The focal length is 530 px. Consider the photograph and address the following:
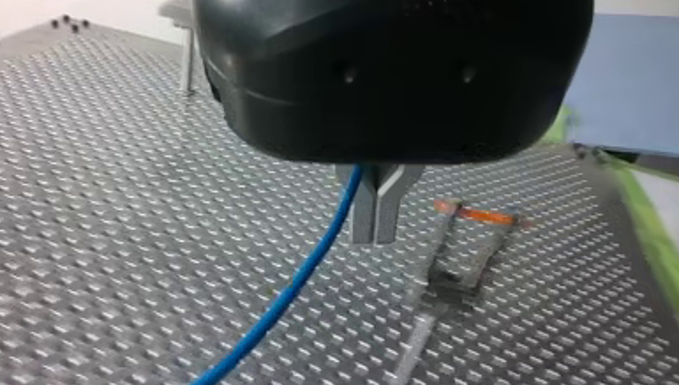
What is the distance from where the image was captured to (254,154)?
572 millimetres

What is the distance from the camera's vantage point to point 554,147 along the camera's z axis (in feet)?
2.541

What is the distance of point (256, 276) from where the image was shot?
1.347 ft

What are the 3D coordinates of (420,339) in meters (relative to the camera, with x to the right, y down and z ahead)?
(0.042, 0.077, 0.278)

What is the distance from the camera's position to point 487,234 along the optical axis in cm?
53.5

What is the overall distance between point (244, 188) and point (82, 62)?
32.5 centimetres

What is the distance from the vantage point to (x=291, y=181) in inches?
21.30

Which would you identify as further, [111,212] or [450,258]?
[450,258]

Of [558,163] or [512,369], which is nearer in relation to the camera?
[512,369]

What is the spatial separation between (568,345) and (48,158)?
1.549ft

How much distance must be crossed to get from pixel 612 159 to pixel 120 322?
0.701 m

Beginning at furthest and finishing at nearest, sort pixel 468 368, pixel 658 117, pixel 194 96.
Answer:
pixel 658 117, pixel 194 96, pixel 468 368

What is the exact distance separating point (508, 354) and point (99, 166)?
38.6 cm

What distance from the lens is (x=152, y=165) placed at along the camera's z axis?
1.683 ft

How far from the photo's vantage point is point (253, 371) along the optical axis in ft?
1.100

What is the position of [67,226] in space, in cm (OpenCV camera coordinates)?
(-21.0, 2.7, 41.3)

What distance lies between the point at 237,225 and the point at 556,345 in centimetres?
27.6

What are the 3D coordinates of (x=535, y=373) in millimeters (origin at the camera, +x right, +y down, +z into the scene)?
(141, 130, 387)

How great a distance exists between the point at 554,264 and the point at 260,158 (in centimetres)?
31.3

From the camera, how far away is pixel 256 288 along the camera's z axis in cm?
39.8

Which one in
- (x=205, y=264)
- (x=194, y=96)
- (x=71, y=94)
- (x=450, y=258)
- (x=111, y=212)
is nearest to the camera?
(x=205, y=264)

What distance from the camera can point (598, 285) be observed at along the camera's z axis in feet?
1.638

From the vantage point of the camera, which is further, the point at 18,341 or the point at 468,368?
the point at 468,368
